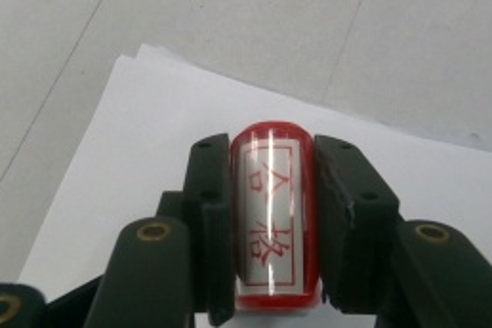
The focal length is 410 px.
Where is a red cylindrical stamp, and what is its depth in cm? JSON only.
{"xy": [271, 149], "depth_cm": 10.7}
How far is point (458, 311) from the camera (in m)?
0.060
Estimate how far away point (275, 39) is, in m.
0.150
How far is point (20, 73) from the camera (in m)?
0.148
